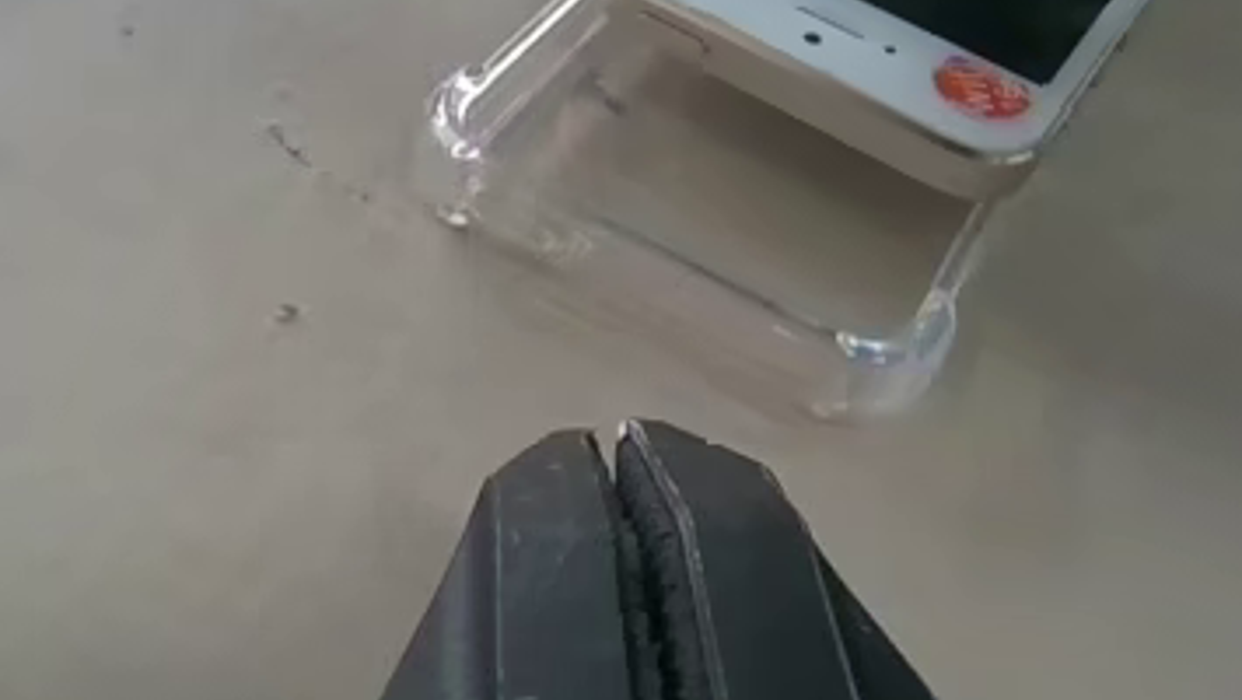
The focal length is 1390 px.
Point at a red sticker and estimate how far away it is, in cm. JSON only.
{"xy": [977, 89], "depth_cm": 15.7}
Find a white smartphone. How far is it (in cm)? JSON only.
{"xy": [928, 19], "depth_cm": 16.4}
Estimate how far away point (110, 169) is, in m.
0.153
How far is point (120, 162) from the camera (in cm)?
15.4
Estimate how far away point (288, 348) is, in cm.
14.1
